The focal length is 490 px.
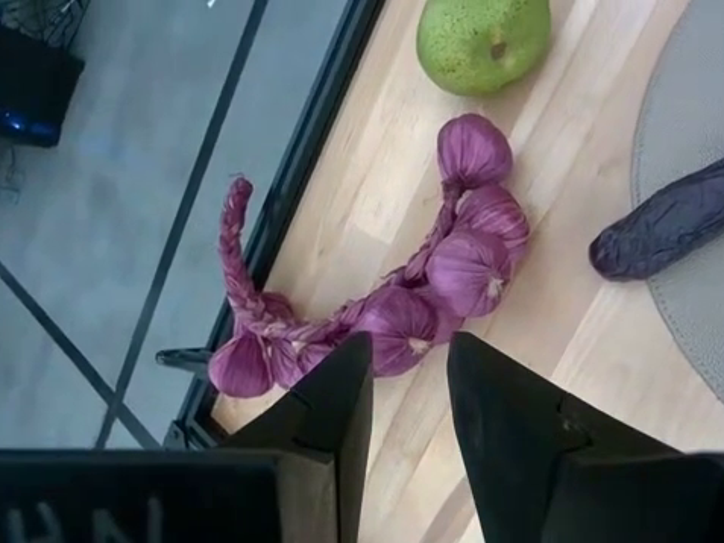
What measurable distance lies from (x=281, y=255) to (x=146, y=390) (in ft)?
6.007

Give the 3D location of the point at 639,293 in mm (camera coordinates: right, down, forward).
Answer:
(159, 13, 280)

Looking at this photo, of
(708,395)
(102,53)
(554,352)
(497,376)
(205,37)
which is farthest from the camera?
(102,53)

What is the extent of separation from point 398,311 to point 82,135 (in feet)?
9.064

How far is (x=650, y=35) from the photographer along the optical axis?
0.956 feet

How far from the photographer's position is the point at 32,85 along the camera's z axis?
2523 millimetres

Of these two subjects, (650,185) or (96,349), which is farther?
(96,349)

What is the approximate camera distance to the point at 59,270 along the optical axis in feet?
8.175

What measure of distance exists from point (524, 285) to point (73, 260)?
8.563 feet

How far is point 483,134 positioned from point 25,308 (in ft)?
10.079

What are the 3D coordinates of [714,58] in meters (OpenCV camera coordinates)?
(0.197, -0.119, 0.273)

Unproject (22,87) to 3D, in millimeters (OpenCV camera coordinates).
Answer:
(-1741, -944, 2496)

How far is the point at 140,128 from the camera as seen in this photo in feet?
7.275

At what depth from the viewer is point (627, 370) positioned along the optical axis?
0.279 meters

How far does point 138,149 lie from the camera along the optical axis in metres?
2.207

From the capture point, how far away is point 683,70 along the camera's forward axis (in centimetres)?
28.0

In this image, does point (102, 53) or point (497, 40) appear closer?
point (497, 40)

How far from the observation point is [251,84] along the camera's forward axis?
6.004ft

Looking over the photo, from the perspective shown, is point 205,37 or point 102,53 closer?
point 205,37

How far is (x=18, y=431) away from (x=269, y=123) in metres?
2.174

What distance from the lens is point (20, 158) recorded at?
9.481 ft

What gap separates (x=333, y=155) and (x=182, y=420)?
281 mm

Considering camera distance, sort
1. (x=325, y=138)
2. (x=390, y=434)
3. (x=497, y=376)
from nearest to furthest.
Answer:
1. (x=497, y=376)
2. (x=390, y=434)
3. (x=325, y=138)
